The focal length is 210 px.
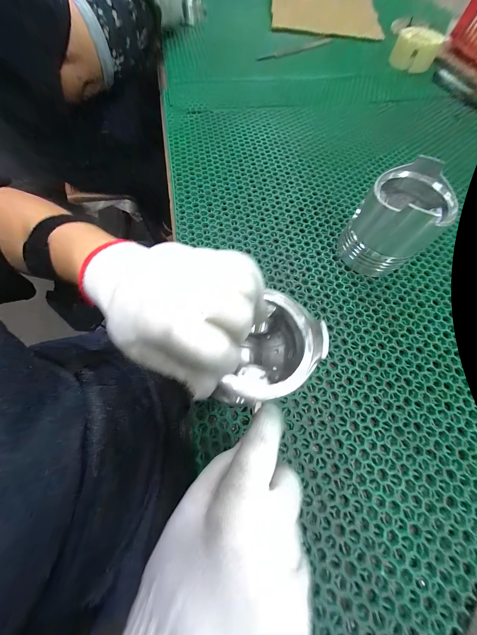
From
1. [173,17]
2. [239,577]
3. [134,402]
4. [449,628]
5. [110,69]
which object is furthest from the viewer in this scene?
[173,17]

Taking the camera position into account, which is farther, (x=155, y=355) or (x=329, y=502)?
(x=329, y=502)

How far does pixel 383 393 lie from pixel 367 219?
19.3 cm

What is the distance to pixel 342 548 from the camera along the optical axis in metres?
0.171

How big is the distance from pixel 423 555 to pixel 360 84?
814mm

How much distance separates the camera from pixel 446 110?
435mm

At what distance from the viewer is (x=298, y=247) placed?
0.289 metres

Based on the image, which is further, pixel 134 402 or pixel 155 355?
pixel 134 402

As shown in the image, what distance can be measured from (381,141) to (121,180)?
2.579 ft

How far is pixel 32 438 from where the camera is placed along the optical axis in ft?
0.525

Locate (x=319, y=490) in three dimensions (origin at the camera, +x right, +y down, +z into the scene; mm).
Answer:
(73, 155, 186)

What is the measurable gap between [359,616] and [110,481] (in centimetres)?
25.4

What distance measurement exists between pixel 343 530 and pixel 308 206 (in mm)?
379

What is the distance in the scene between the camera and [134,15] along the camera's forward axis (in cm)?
40.8

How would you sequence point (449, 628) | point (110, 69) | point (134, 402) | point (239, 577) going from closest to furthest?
point (239, 577), point (449, 628), point (134, 402), point (110, 69)

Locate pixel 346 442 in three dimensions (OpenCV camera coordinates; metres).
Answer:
(0.103, 0.119, 0.198)

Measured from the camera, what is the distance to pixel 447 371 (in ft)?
0.745

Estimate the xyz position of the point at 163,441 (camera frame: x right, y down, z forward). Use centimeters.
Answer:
(-12.2, 20.3, 34.0)

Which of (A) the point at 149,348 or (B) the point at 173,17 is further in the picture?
(B) the point at 173,17

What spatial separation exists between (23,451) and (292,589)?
0.193m

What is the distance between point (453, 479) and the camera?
7.44 inches

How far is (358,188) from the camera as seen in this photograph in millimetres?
337

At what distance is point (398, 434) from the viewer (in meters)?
0.203
